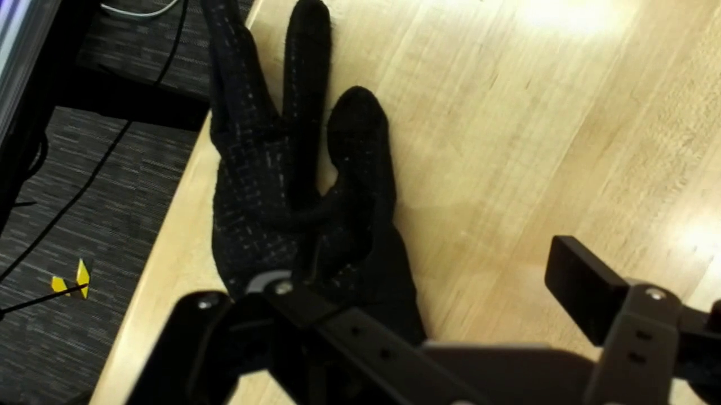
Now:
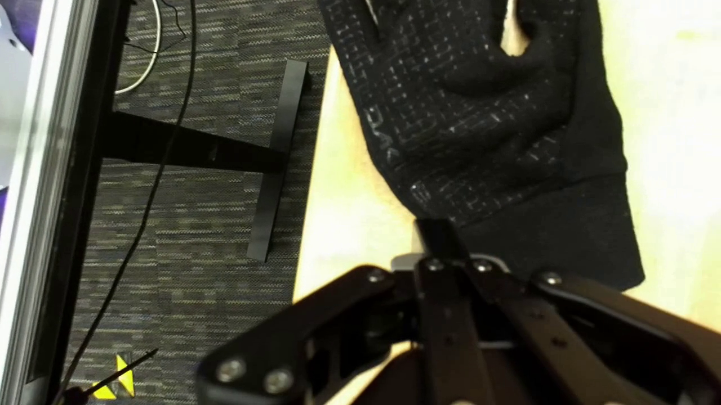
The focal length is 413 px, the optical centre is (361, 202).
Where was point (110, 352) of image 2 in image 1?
[74, 254]
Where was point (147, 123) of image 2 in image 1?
[124, 84]
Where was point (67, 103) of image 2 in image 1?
[15, 82]
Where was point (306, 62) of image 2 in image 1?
hidden
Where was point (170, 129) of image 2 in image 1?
[149, 92]
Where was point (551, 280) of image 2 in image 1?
on the gripper
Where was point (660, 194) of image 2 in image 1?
hidden
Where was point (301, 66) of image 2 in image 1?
hidden
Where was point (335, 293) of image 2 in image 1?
on the gripper
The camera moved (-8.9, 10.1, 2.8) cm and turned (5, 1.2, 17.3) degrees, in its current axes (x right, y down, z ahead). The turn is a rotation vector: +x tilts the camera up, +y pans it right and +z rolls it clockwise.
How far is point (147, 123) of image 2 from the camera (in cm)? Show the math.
Same point in image 1: (124, 84)
Lens distortion: small
Without the rotation = (124, 84) rotated by (-5, -1.2, -17.3) degrees = (97, 197)
Shift in y = 197 - 123 = 74 px
Pixels from centre = 197 - 202 = -5 px
Depth = (focal length * move down - pixels from centre * move ahead) / shift = (413 * 10.1 - (-5) * 2.8) / 74 = (4171.3 - (-14)) / 74 = 4185.3 / 74 = 56.6 cm
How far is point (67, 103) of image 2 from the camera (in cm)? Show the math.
Same point in image 1: (15, 82)
Lens distortion: small
Without the rotation = (15, 82) rotated by (-5, -1.2, -17.3) degrees = (-11, 227)
Shift in y = 227 - 103 = 124 px
Pixels from centre = 227 - 202 = 25 px
Depth = (focal length * move down - pixels from centre * move ahead) / shift = (413 * 10.1 - 25 * 2.8) / 124 = (4171.3 - 70) / 124 = 4101.3 / 124 = 33.1 cm
